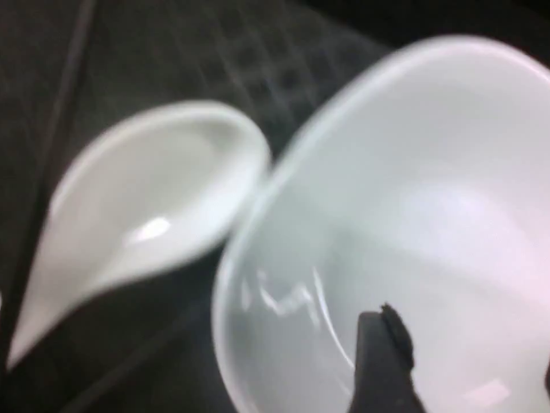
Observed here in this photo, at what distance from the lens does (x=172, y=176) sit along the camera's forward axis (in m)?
0.156

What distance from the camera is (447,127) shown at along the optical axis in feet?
0.477

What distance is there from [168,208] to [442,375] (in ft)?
0.331

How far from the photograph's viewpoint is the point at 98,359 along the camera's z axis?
15.9cm

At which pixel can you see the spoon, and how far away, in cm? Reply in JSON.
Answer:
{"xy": [146, 195], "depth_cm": 15.6}

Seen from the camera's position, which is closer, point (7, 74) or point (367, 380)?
point (367, 380)

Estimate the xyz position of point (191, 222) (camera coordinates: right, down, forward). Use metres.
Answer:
(-0.025, 0.005, 0.154)

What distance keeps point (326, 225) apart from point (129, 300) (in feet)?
0.212

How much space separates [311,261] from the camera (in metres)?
0.155

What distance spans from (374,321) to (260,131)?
0.255ft

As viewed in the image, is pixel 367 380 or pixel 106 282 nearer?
pixel 367 380

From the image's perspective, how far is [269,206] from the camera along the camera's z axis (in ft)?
0.453

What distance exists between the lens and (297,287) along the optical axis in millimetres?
153

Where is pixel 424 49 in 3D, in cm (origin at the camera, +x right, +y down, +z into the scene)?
(3.8, -4.0, 13.4)

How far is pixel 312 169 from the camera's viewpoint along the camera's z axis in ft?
0.457

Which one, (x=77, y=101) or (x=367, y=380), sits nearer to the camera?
(x=367, y=380)

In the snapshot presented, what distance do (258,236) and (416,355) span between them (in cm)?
6.8

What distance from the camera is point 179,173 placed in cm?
15.6
